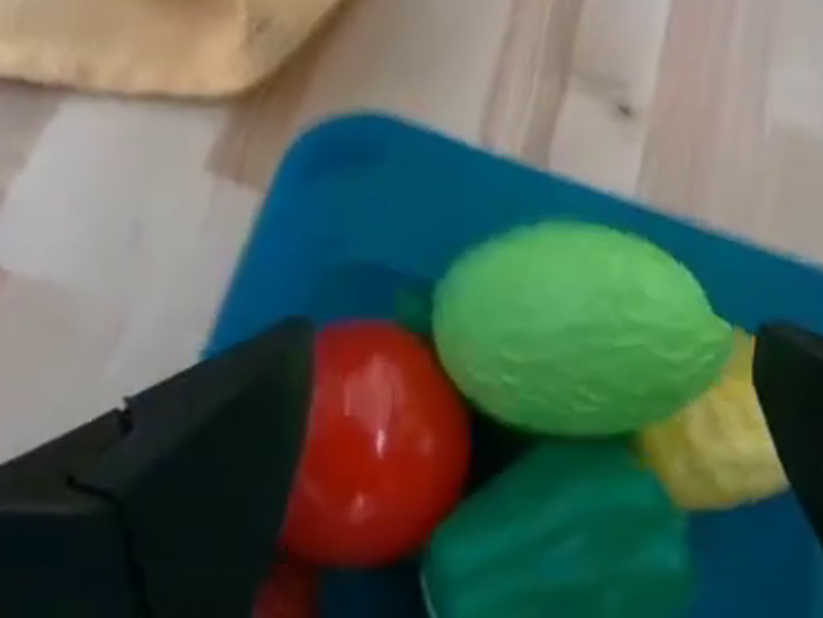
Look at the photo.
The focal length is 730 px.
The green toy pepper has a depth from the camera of 14.7 centimeters.
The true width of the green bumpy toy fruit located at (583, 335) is 4.6 centimeters.
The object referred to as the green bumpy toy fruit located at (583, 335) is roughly 6.6 centimeters long.
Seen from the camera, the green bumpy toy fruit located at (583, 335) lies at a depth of 15.1 centimeters.
